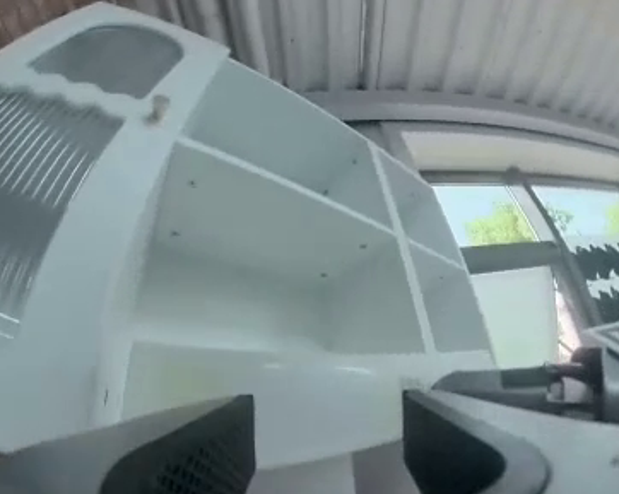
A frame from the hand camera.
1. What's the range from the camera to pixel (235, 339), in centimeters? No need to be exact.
43cm
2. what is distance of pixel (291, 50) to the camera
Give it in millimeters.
1227mm
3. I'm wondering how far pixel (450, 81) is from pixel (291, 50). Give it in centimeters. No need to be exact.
99cm
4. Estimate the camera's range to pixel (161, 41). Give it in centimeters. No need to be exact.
34cm
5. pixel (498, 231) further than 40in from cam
yes
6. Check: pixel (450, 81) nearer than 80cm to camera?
no
